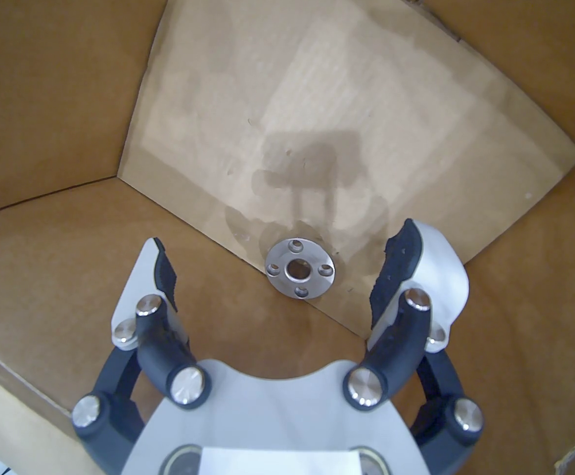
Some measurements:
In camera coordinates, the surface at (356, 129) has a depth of 154 millimetres.
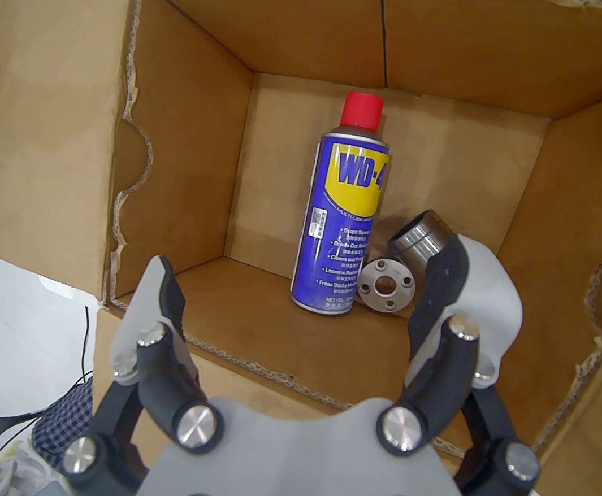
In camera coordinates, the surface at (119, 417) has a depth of 74 millimetres.
